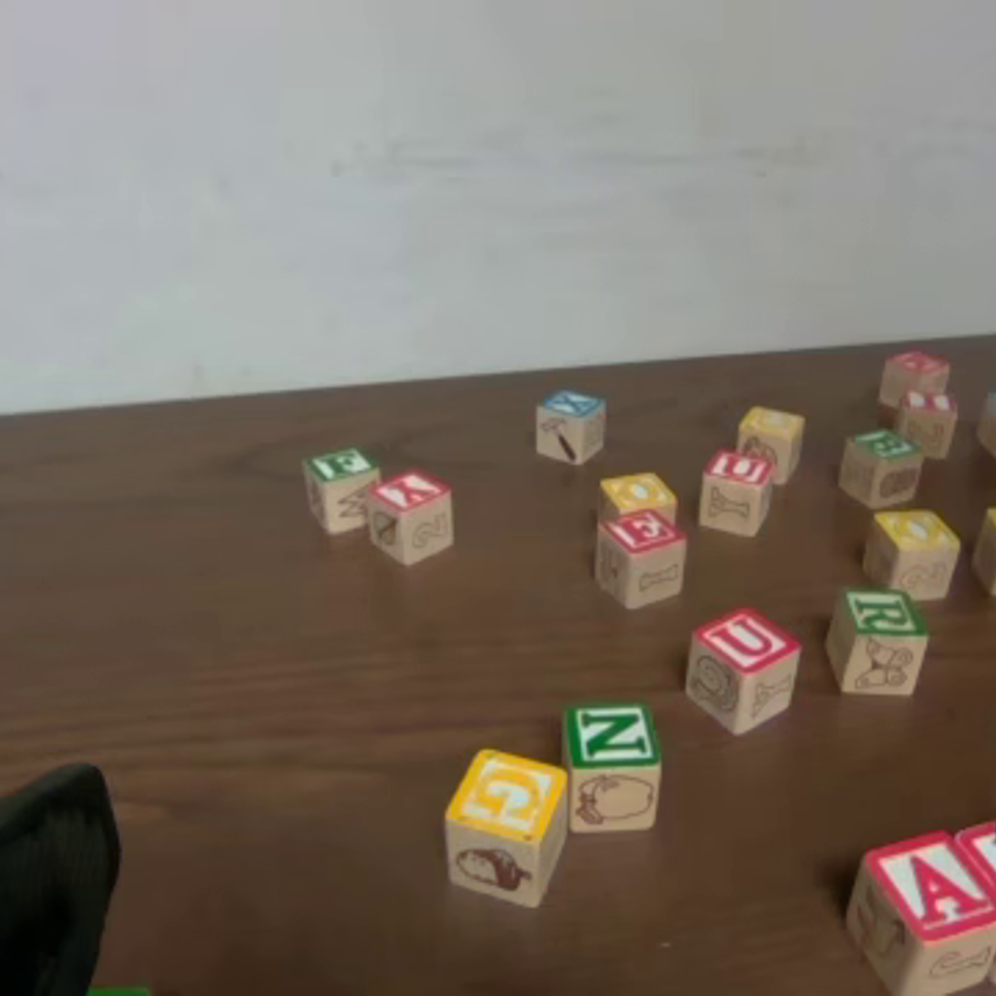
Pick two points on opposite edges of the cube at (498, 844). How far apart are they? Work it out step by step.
Actual span: about 4.2 cm
Edges: (483, 893), (527, 759)
Span in the image = sqrt((527 - 483)^2 + (893 - 759)^2) = 141 px
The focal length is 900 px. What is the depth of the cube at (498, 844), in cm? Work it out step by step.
Distance from the camera = focal length * actual span / span in the image = 900 * 4.2 / 141 = 26.8 cm
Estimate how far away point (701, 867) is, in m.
0.29
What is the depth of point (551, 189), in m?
0.58
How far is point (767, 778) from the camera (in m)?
0.32
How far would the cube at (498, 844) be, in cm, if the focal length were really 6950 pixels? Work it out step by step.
Distance from the camera = focal length * actual span / span in the image = 6950 * 4.2 / 141 = 207.0 cm
